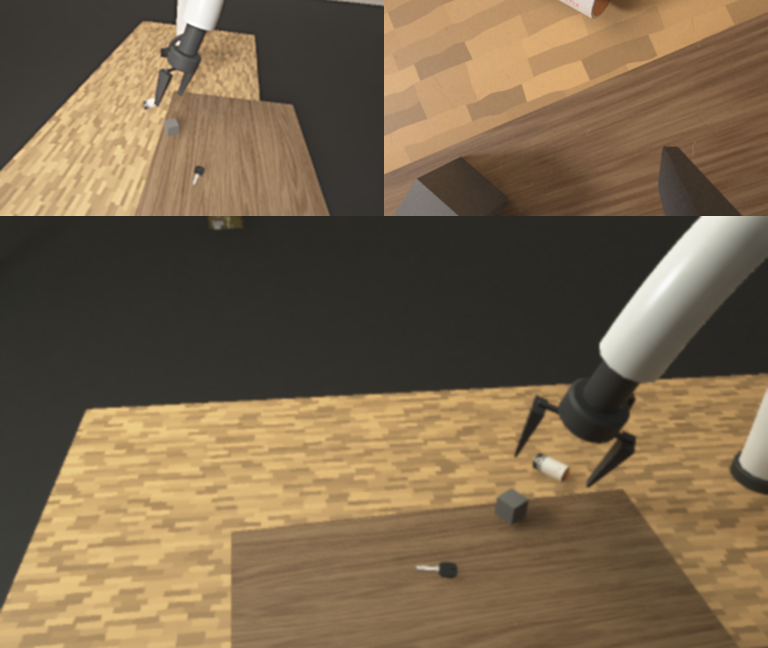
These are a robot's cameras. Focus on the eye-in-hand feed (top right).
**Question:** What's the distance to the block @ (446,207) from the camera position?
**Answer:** ~15.4cm

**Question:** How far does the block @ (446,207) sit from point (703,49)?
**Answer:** ~12.2cm

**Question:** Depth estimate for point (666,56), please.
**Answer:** ~14.8cm

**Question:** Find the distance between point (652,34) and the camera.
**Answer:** ~14.9cm

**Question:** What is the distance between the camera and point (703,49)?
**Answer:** ~14.3cm

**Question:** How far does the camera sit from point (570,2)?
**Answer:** ~13.7cm

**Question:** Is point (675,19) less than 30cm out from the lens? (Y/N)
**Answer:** Y

